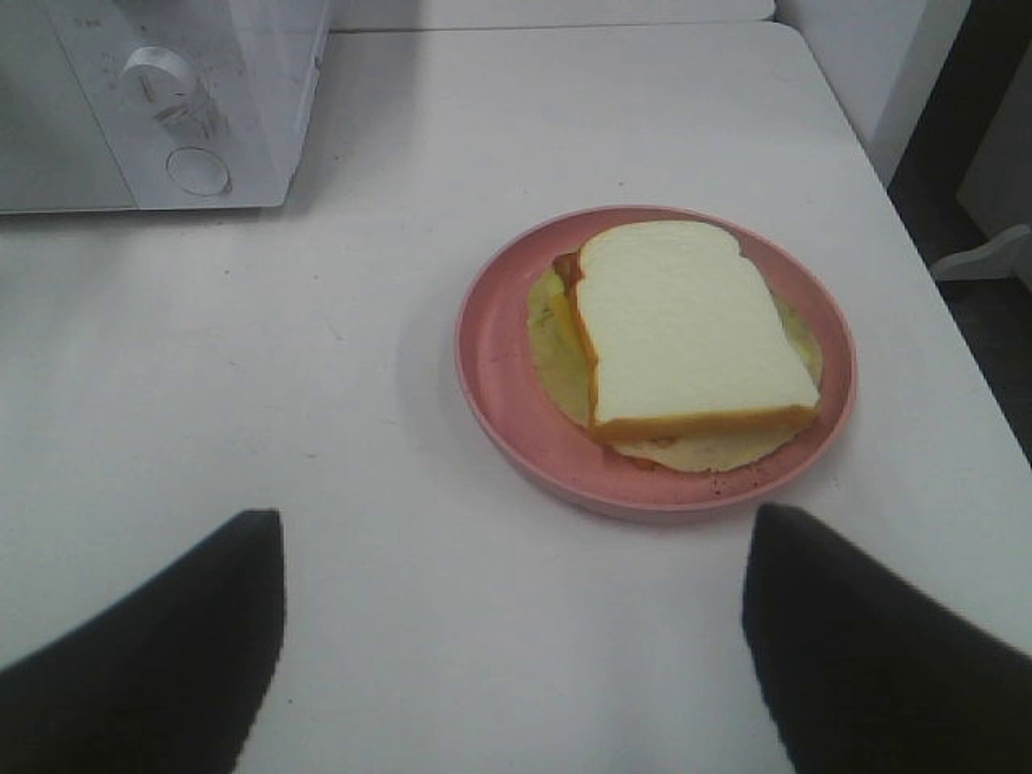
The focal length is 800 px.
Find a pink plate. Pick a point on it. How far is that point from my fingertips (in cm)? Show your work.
Where the fingertips would meet: pixel (517, 565), depth ≈ 12.0 cm
Pink plate: pixel (510, 403), depth ≈ 43.0 cm
Forward = object depth − fingertip depth = 43.0 − 12.0 = 31.0 cm
Right of the fingertips ≈ -0.3 cm
Down from the fingertips ≈ -0.6 cm
Straight-line distance = √(forward² + right² + down²) = √(31.0² + (-0.3)² + (-0.6)²) = 31.0 cm
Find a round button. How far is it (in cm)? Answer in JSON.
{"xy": [199, 170], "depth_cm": 48.9}
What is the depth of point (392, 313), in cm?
48.1
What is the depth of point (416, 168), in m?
0.569
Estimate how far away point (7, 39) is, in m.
0.423
